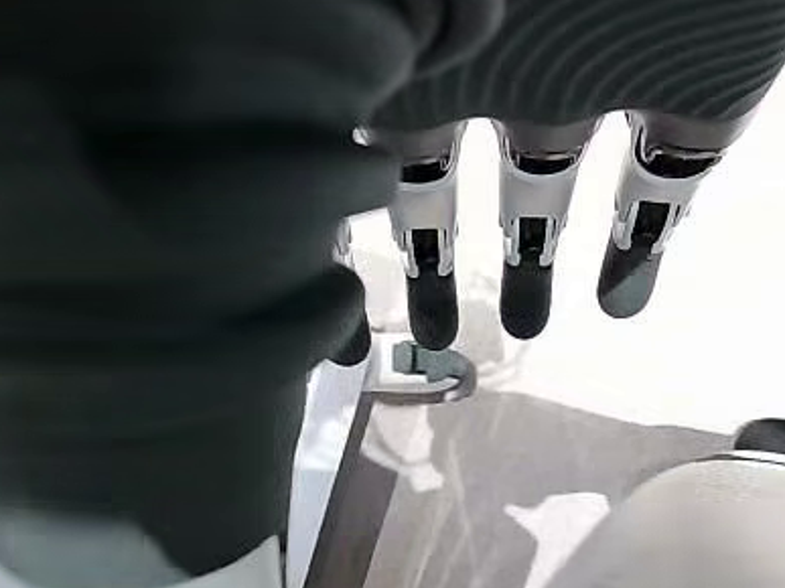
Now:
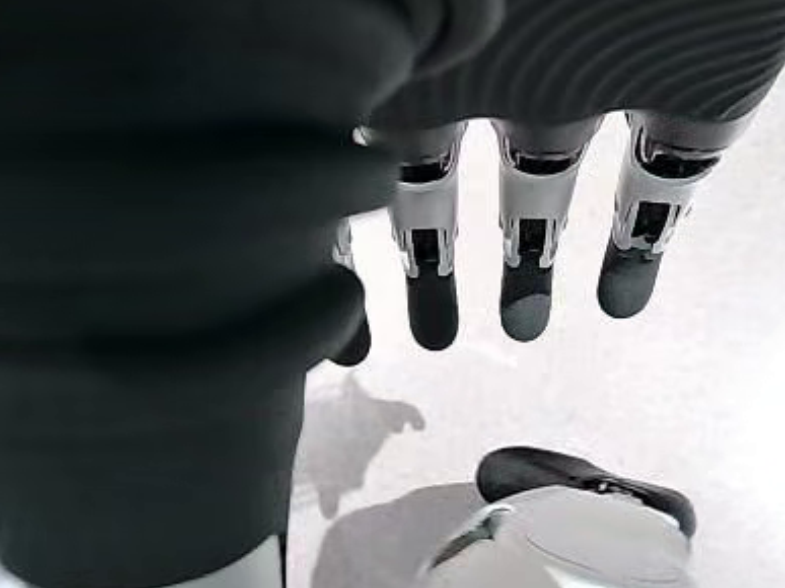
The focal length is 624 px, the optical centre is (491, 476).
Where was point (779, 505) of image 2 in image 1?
out of view
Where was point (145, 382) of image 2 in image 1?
on the gripper
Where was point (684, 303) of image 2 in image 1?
out of view
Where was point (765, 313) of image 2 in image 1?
out of view
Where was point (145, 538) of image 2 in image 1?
on the gripper
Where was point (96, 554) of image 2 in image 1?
on the gripper
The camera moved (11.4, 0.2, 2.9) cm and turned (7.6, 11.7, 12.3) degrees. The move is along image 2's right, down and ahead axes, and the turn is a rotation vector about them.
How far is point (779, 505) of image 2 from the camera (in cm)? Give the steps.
In image 1: out of view, so can't triangulate
Estimated depth: about 55.1 cm
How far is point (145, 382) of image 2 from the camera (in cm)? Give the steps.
In image 1: it moves with the camera, so can't triangulate
Estimated depth: about 4.4 cm
